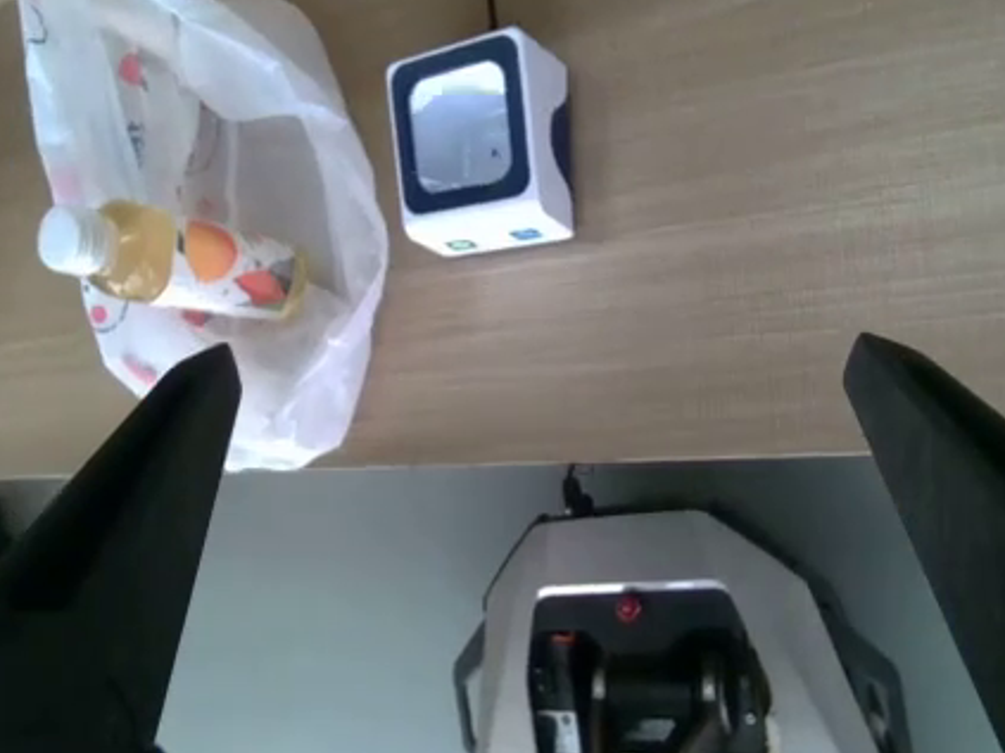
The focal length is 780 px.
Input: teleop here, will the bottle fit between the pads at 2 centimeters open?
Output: no
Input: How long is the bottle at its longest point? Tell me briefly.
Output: Around 17.3 centimeters long.
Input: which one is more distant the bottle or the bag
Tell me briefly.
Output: The bag.
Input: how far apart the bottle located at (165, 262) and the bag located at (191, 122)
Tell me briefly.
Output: About 17.5 centimeters.
